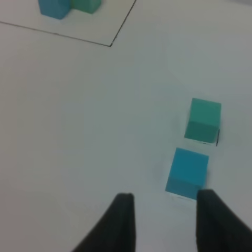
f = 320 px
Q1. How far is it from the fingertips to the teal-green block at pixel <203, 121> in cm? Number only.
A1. 29.4

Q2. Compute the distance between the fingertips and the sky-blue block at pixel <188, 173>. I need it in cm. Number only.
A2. 23.7

